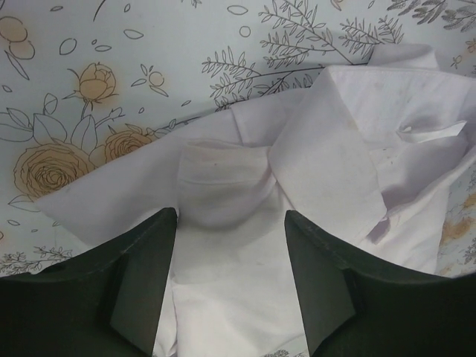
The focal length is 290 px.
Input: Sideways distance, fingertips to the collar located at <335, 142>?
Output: 2.1 in right
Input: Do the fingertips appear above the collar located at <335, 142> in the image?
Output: No
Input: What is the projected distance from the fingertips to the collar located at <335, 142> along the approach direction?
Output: Roughly 1.1 in
